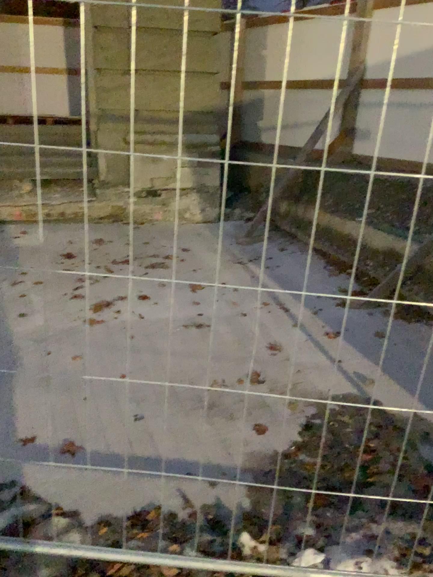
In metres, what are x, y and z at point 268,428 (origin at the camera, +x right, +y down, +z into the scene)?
(0.27, 0.75, 2.44)

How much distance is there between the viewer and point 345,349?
3260mm

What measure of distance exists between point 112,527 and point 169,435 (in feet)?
1.94

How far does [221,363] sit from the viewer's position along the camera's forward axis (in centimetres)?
302

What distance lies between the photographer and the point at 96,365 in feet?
9.32

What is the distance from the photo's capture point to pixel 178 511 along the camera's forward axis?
6.27ft

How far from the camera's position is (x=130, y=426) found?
2373mm

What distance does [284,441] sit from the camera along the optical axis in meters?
2.35

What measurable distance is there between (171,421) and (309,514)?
0.83 metres

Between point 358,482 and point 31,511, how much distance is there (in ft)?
4.45

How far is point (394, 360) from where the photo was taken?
10.4ft

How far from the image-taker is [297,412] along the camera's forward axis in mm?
2596

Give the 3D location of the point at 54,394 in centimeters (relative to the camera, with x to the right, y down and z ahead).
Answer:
(-88, 61, 259)

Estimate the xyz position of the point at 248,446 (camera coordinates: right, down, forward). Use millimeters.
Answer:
(158, 796, 2311)

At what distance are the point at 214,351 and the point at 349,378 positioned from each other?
0.86 metres

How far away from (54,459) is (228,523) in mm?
826

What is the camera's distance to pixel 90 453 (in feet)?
7.14
